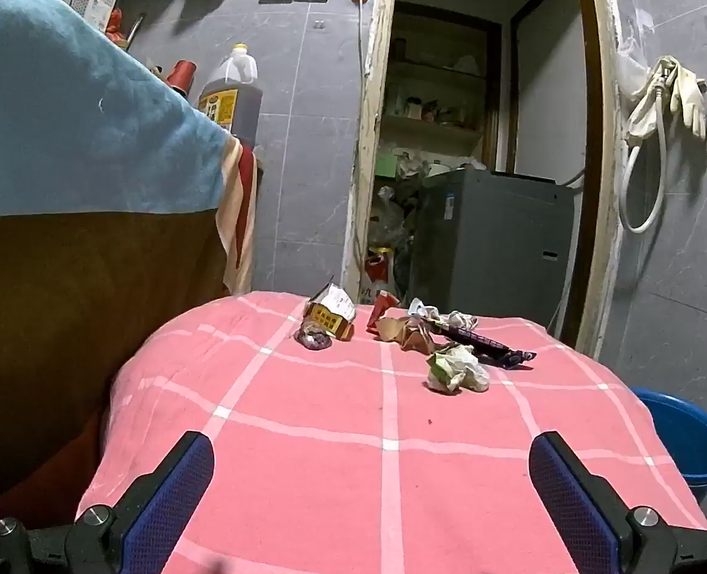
How far does the grey appliance at (x=494, y=238) lie from the point of view of this shot? Tell me briefly.
About 48.8 in from the camera.

camera distance: the dark purple wrapper at (x=488, y=346) less than the counter at (x=303, y=527)? Yes or no?
No

Please tell me whether the torn yellow carton at (x=330, y=316) or the crumpled white paper wad at (x=456, y=369) is farther from the camera. Answer in a sentence.
The torn yellow carton is the farther one.

What is the distance between the torn yellow carton at (x=330, y=316) and the dark purple wrapper at (x=488, y=346), measured point to point? Tell me briefly.
roughly 6.6 in

